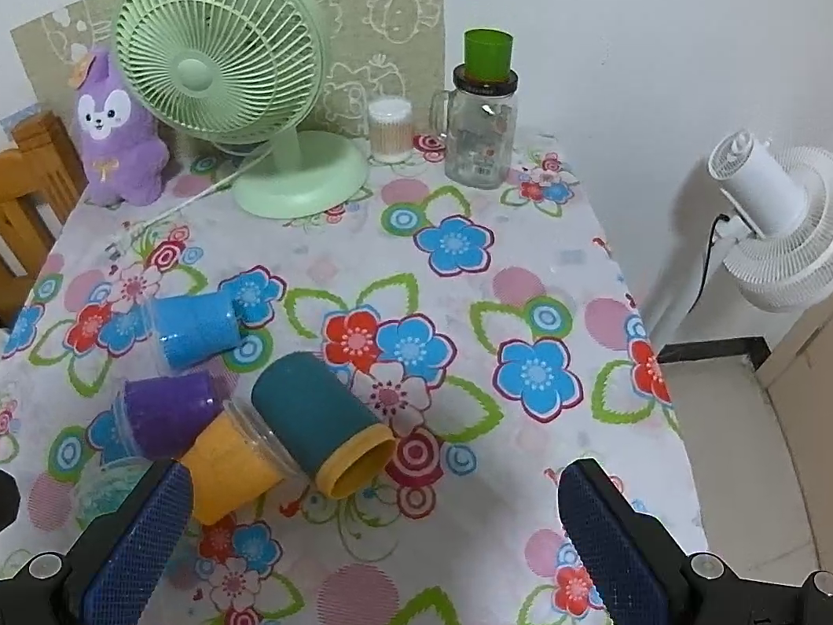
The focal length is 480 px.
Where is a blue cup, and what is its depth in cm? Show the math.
Location: (196, 327)
Edge pixels: (187, 295), (206, 358)
Size in the image = sqrt((206 - 187)^2 + (358 - 295)^2) = 66 px
True size: about 5.9 cm
Depth = focal length * true size / size in the image = 480 * 5.9 / 66 = 42.9 cm
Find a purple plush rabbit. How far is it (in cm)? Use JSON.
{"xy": [122, 153], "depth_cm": 54.0}
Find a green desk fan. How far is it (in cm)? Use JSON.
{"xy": [218, 36], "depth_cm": 32.9}
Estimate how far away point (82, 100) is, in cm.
50.6
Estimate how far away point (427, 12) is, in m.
0.509
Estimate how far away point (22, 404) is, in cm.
41.7
